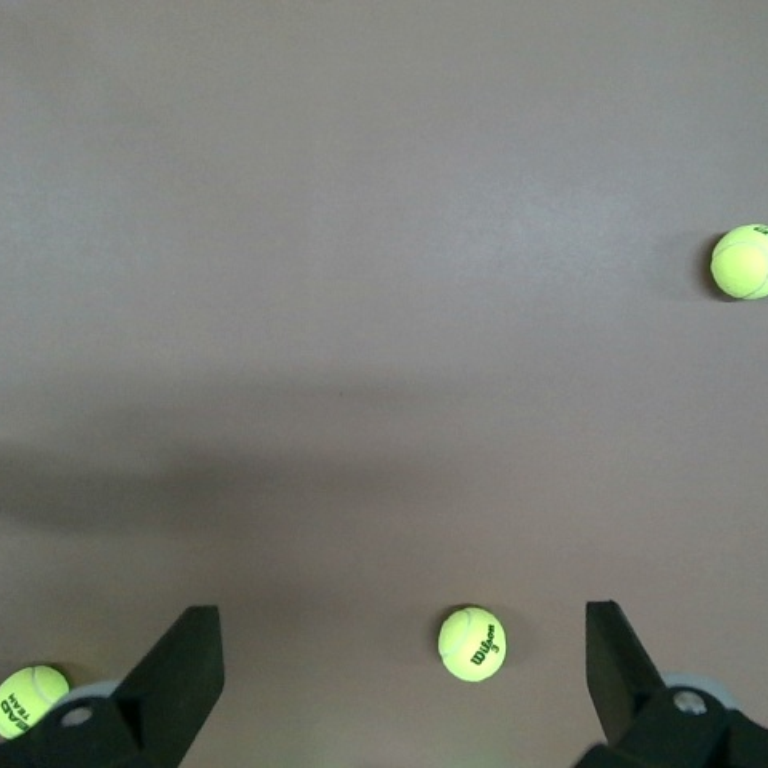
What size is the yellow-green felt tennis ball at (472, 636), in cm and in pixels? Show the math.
True size ≈ 6.8 cm
Edges: (472, 607), (472, 680)
Size in pixels = 680 - 607 = 73 px
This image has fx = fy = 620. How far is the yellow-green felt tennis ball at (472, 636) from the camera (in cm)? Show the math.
Depth = focal length * true size / size in pixels = 620 * 6.8 / 73 = 57.8 cm
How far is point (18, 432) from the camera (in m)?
0.62
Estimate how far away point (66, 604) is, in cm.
65.2
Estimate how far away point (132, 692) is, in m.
0.11
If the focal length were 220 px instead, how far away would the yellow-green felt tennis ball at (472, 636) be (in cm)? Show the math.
Depth = focal length * true size / size in pixels = 220 * 6.8 / 73 = 20.5 cm
